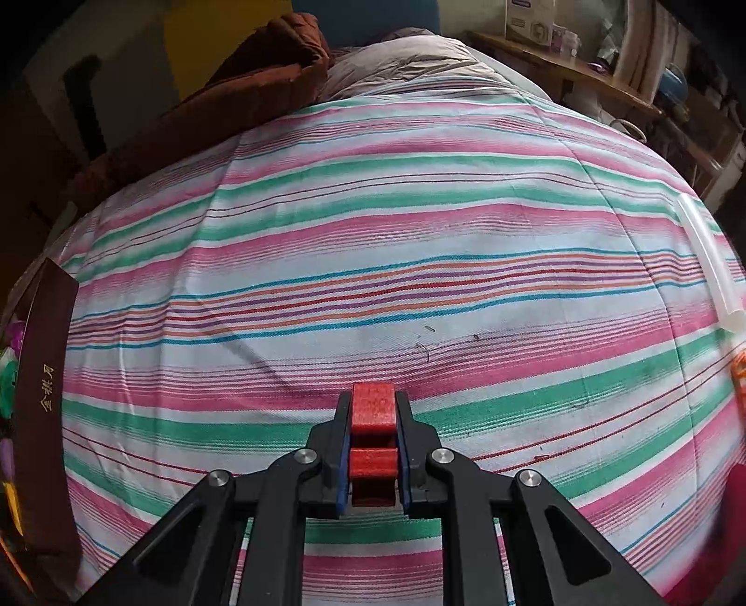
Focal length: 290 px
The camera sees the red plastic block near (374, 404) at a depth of 99 mm.
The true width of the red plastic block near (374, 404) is 15 mm.
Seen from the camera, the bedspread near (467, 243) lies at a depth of 152 mm.
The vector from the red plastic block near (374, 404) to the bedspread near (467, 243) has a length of 106 mm.
